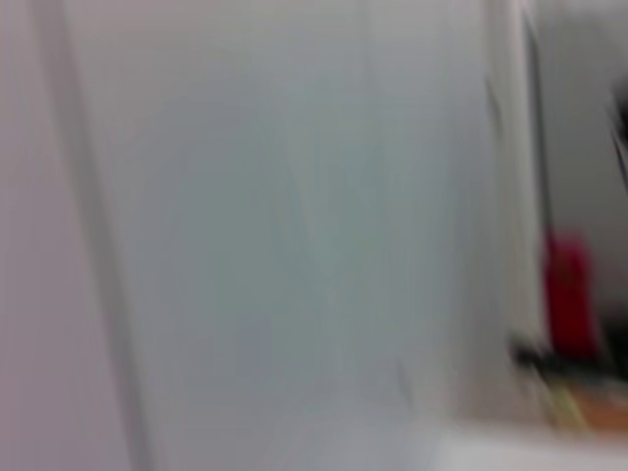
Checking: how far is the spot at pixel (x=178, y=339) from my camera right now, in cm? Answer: Somewhere near 33.1 cm.
